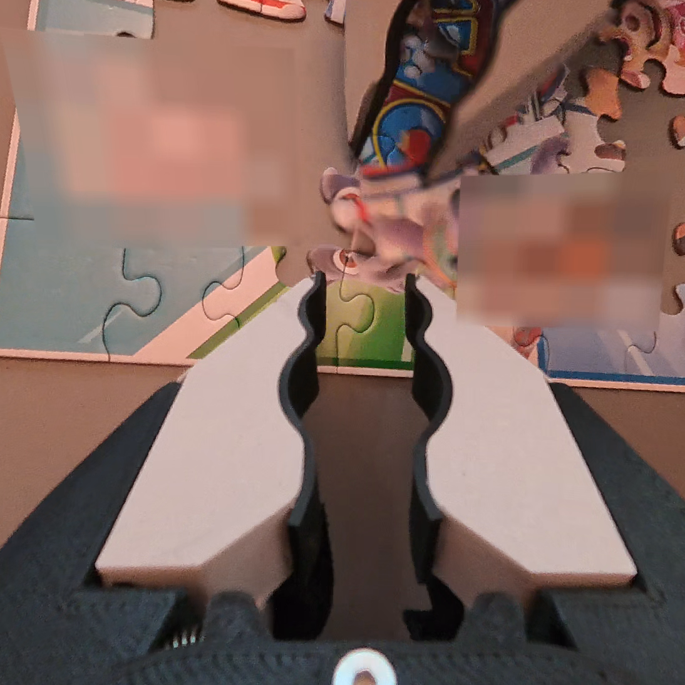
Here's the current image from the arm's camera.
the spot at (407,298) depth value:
125 millimetres.
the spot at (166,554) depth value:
67 millimetres.
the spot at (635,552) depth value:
63 millimetres.
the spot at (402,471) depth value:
154 millimetres.
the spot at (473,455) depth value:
78 millimetres.
